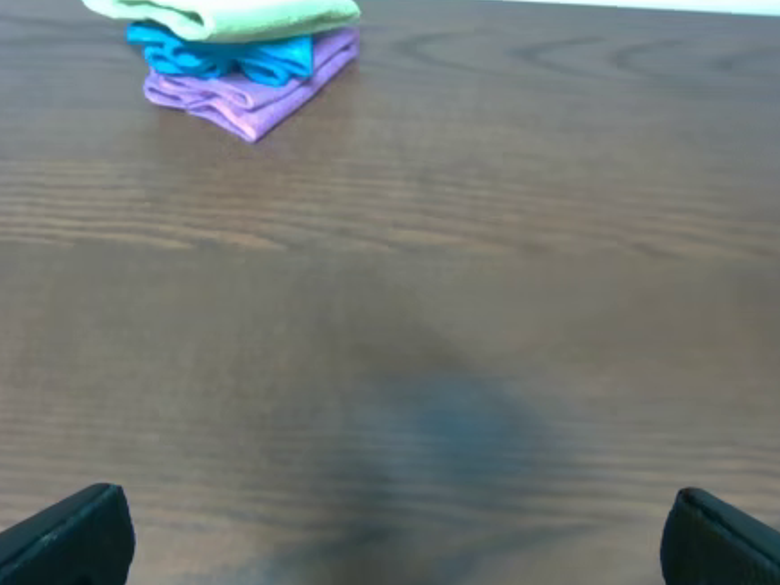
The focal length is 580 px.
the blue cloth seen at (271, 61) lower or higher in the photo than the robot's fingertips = Higher
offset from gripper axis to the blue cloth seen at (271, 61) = Left: 9 centimeters, then up: 5 centimeters
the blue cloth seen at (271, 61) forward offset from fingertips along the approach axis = 40 centimeters
